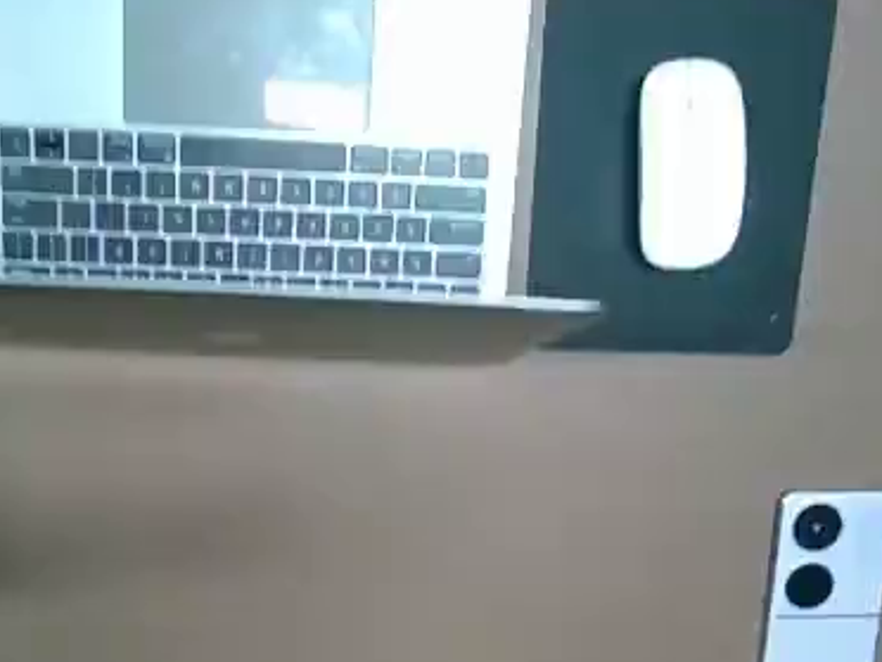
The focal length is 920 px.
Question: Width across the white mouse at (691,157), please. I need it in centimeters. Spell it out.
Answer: Six centimetres

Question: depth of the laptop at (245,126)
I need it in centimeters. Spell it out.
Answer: Fifty-one centimetres

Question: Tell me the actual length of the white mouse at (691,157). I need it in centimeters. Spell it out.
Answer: Eleven centimetres

